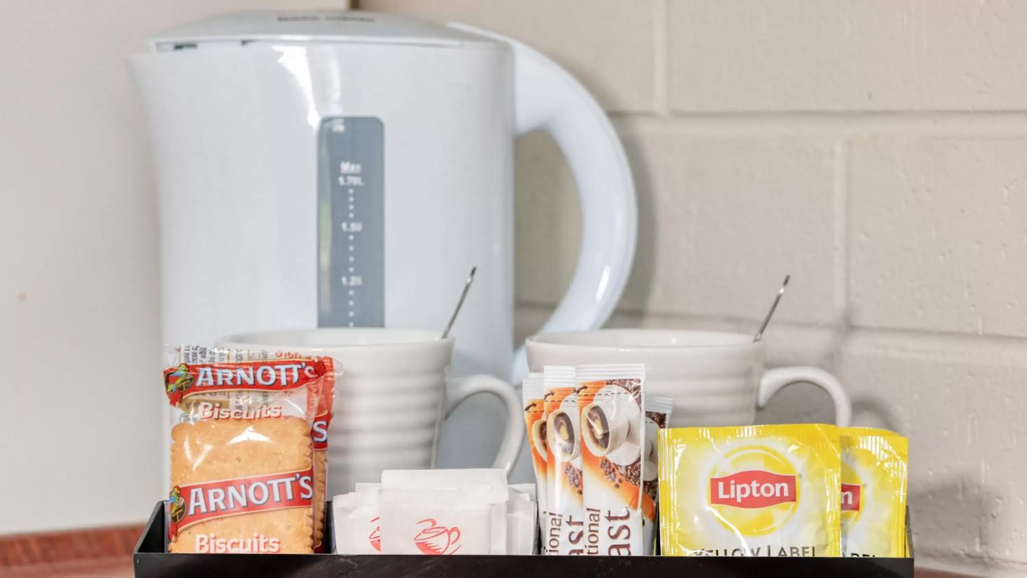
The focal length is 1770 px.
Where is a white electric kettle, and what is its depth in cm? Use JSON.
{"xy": [365, 179], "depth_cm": 79.0}
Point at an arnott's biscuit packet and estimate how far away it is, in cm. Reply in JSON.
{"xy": [240, 451], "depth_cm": 66.2}
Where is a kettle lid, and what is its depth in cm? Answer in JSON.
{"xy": [310, 31], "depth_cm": 77.5}
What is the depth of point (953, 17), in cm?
77.5
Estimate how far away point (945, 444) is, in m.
0.794
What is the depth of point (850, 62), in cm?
81.8
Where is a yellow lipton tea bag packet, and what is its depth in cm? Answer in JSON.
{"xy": [750, 492], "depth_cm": 65.3}
